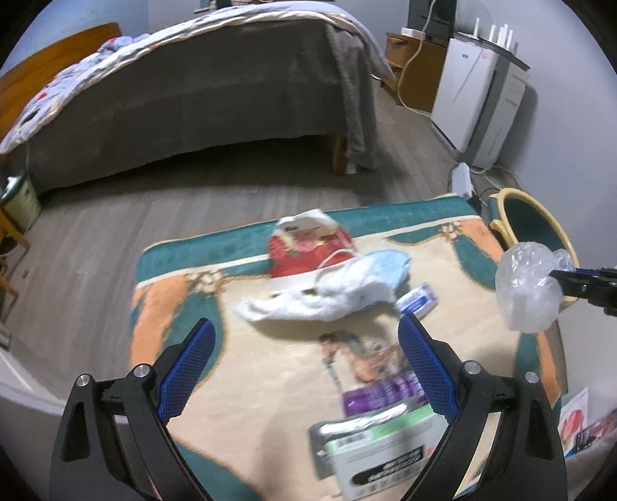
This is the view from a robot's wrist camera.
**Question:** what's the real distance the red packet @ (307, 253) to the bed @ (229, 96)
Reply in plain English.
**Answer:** Measured in 3D, the distance from the red packet @ (307, 253) to the bed @ (229, 96) is 535 millimeters.

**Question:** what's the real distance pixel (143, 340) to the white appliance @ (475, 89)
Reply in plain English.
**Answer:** Measured in 3D, the distance from pixel (143, 340) to the white appliance @ (475, 89) is 1210 millimeters.

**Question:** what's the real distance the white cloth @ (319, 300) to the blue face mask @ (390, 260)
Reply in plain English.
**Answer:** Measured in 3D, the distance from the white cloth @ (319, 300) to the blue face mask @ (390, 260) is 91 millimeters.

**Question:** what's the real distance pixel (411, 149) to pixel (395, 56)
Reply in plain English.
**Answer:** Measured in 3D, the distance from pixel (411, 149) to pixel (395, 56) is 890 millimeters.

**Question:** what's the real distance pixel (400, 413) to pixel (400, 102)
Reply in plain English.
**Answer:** Measured in 3D, the distance from pixel (400, 413) to pixel (400, 102) is 1610 millimeters.

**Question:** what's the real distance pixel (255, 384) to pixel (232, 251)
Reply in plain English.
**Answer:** Measured in 3D, the distance from pixel (255, 384) to pixel (232, 251) is 147 millimeters.

